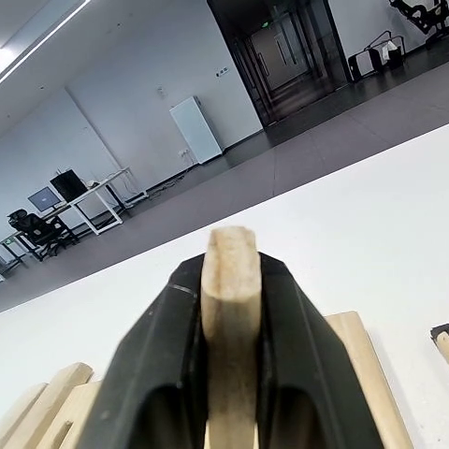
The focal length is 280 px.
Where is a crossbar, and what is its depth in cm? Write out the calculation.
Position in the image: (230, 309)
Opposite edges: (205, 337), (257, 337)
Span in the image = 257 - 205 = 52 px
Actual span ~ 1.2 cm
Distance from the camera = focal length * actual span / span in the image = 280 * 1.2 / 52 = 6.5 cm
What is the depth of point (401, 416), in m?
0.133
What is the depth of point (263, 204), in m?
0.452
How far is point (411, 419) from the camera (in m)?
0.130
